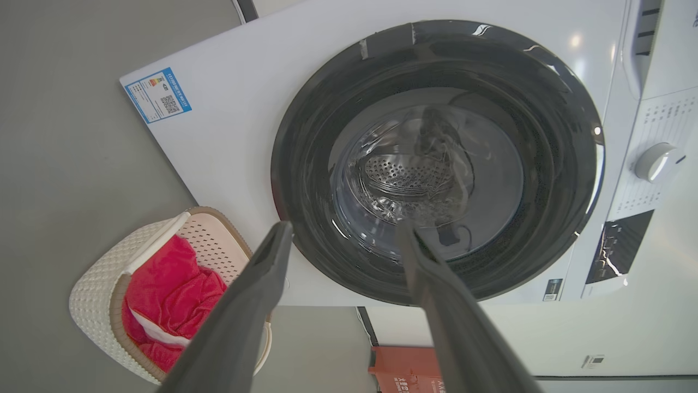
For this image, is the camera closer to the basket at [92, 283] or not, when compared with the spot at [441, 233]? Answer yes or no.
yes
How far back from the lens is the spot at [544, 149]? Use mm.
412mm
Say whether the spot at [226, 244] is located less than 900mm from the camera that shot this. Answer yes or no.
yes
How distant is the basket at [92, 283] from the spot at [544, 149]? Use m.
0.710m
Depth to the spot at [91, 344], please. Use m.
0.403m
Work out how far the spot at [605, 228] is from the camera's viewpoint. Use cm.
50.1cm
